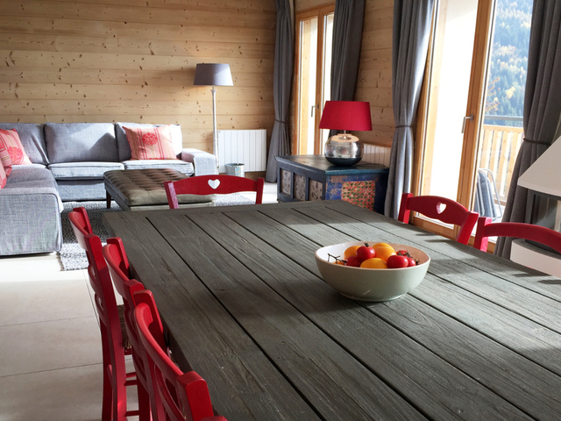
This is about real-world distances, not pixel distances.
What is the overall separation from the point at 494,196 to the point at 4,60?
5.48 m

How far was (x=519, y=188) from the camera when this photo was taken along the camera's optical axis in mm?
3242

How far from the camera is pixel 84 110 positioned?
653cm

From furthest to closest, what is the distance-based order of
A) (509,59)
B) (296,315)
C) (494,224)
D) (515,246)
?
(509,59), (515,246), (494,224), (296,315)

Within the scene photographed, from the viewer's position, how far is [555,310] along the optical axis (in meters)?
1.30

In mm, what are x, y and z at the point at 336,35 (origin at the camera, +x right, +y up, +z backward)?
(552, 1734, -5304)

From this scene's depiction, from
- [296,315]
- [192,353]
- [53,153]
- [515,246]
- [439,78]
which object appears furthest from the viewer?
[53,153]

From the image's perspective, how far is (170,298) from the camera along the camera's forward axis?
134 centimetres

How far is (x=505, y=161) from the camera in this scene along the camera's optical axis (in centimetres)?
387

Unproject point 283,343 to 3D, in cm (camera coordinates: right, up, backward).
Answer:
(1, -27, -111)

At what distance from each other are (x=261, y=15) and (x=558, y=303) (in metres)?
6.54

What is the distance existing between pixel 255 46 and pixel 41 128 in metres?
2.92

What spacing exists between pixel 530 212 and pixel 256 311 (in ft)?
8.09

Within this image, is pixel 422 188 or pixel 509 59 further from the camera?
pixel 422 188

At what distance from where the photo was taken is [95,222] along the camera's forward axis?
5011 millimetres

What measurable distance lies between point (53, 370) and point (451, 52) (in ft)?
11.9

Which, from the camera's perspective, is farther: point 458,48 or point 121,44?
point 121,44

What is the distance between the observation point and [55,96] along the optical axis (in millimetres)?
6397

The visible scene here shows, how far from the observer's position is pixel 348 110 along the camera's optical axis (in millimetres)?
4429

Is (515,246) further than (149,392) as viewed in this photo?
Yes

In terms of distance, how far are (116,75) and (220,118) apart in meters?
1.42

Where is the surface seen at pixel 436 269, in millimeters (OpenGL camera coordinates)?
(465, -177, -1601)

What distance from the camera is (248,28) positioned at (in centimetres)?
711
